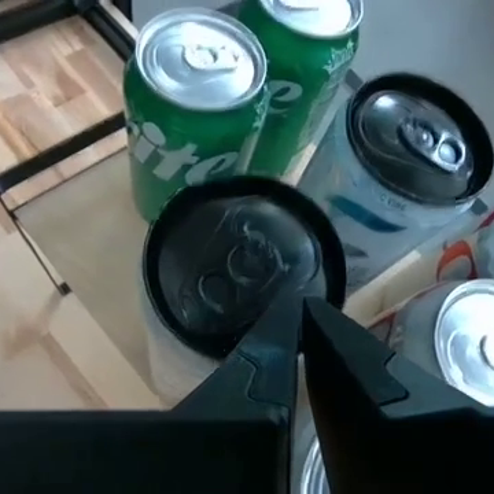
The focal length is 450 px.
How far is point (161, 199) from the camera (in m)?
0.23
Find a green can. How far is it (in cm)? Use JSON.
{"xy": [194, 81], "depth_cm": 17.7}
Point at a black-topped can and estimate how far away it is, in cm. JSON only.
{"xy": [398, 172], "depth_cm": 14.1}
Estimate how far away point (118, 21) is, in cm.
51.0
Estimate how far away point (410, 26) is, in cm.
195.3
